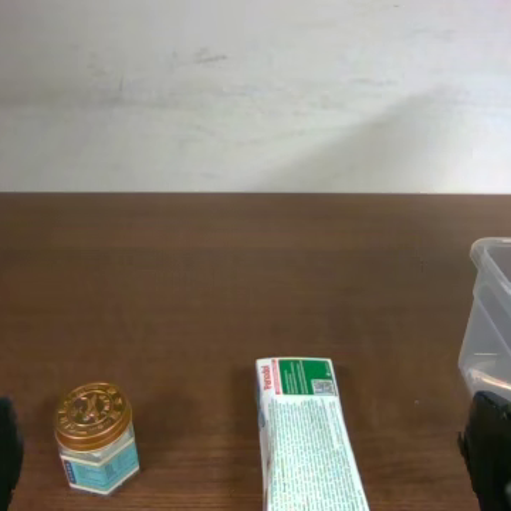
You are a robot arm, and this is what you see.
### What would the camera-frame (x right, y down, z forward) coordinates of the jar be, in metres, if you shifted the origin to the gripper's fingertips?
(-0.077, 0.058, 0.142)

